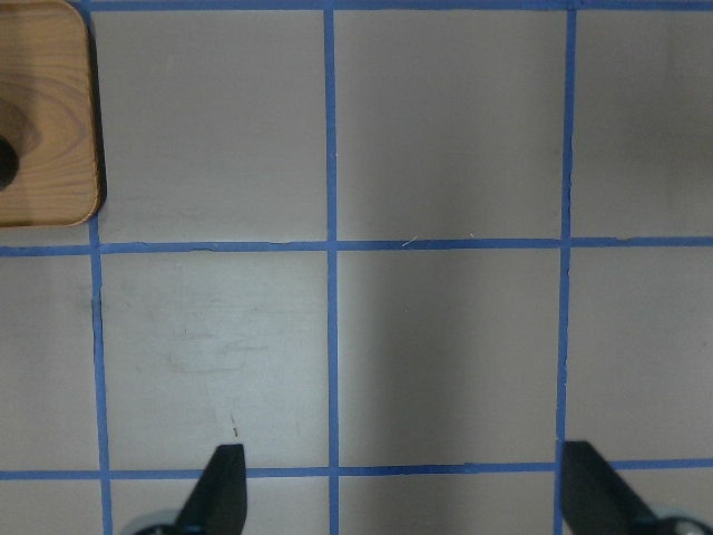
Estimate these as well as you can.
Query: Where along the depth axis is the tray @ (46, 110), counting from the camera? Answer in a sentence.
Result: That's 0.511m.
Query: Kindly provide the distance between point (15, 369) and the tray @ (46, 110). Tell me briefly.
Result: Around 0.266m, point to point.
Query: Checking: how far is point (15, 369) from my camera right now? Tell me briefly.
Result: 0.532m, roughly.
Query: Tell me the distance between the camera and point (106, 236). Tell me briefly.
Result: Somewhere near 0.524m.
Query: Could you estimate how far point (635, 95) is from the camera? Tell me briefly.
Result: 0.523m or so.
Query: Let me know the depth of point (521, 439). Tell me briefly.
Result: 0.547m from the camera.
